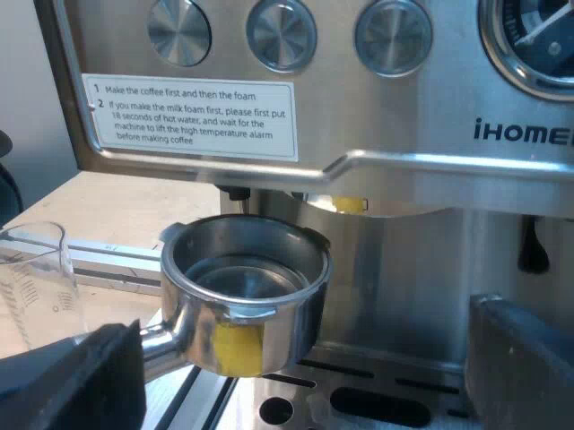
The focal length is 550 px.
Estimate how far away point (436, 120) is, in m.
0.151
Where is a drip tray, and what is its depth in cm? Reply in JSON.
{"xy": [359, 399], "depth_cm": 31.7}
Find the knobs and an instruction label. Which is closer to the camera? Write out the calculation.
Knobs: at (281, 31), depth ~ 15.0 cm
Instruction label: at (193, 116), depth ~ 17.1 cm
Depths: 15.0 < 17.1
Closer: knobs
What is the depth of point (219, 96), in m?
0.165
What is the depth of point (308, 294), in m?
0.182
